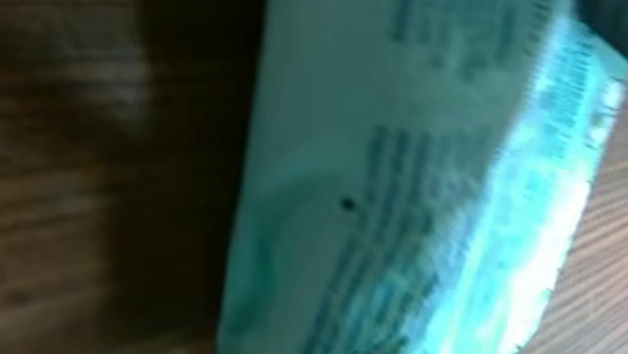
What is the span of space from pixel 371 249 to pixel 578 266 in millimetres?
138

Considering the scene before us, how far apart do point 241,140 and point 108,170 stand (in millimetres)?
19

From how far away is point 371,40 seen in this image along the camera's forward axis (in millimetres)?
77

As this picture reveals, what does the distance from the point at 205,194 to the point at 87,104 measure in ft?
0.072

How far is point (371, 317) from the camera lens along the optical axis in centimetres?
8.9

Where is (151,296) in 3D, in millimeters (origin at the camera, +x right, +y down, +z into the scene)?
(-24, 18, 91)

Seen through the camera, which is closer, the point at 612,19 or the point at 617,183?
the point at 612,19

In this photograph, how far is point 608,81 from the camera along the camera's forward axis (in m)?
0.095

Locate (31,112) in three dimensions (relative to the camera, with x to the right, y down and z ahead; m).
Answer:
(-0.030, -0.007, 0.069)

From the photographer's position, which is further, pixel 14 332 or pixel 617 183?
pixel 617 183

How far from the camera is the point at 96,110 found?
0.242ft

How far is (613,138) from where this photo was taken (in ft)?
0.548

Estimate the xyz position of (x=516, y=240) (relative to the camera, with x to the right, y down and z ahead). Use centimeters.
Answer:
(3.5, 1.1, 10.2)

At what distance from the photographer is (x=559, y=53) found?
85 millimetres

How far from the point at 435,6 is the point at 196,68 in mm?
31

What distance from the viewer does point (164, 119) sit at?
0.079 meters

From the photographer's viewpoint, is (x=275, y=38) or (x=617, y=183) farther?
(x=617, y=183)

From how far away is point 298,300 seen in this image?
0.291ft

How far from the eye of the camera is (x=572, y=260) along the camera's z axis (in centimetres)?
19.1

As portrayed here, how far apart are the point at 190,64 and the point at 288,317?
0.125ft
